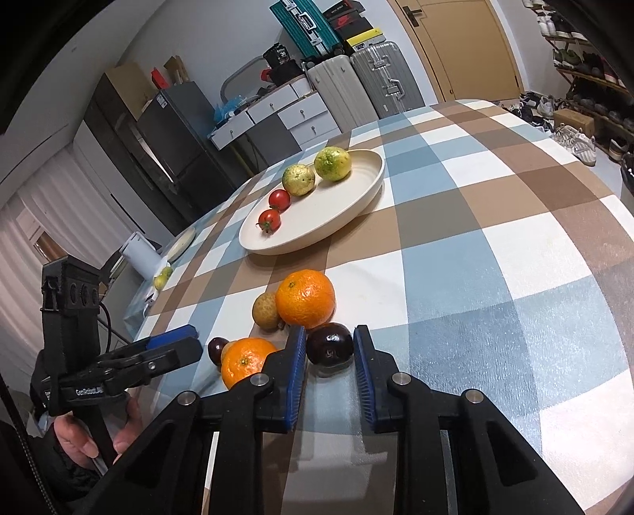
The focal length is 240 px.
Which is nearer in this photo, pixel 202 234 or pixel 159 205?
pixel 202 234

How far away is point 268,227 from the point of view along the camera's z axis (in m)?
0.289

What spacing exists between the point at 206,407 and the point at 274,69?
199.1 centimetres

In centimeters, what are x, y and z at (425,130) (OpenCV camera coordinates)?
(16.0, -23.8, 32.6)

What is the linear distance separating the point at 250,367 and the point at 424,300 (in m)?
0.112

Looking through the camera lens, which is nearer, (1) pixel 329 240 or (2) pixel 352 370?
(2) pixel 352 370

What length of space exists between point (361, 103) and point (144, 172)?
2.355 m

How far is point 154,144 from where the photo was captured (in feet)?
5.467

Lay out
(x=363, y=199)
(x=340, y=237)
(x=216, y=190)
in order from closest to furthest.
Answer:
(x=363, y=199)
(x=340, y=237)
(x=216, y=190)

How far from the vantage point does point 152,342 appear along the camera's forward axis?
0.197m

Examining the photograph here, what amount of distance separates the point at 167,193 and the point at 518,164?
2.946 meters

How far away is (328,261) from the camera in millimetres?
214

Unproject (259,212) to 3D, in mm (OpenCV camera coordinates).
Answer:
(-100, -90, 336)

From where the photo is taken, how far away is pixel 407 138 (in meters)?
0.327

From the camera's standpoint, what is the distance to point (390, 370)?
3.40 inches

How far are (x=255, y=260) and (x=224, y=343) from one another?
12.7cm

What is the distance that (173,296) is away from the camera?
36.2 cm

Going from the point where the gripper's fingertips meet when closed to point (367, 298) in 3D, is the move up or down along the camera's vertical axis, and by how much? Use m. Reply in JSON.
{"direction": "up", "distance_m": 0.020}

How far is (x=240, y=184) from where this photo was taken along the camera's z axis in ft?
6.767

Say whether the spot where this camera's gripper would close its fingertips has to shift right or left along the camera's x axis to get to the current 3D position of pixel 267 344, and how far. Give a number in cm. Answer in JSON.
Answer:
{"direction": "left", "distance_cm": 3.9}

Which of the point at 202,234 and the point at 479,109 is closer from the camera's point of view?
the point at 479,109

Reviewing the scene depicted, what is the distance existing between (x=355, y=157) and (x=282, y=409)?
1.038 ft

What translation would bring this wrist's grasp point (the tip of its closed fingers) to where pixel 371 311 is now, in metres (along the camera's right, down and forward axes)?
(0.027, -0.012, 0.027)

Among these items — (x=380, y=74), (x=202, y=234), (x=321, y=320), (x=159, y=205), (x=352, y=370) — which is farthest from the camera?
(x=159, y=205)

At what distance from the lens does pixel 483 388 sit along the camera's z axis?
0.296 feet

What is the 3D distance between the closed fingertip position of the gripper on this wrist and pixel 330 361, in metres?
0.011

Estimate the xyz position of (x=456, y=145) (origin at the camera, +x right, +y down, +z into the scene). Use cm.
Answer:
(16.5, -16.7, 25.0)
